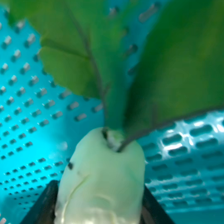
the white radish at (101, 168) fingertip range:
4 centimetres
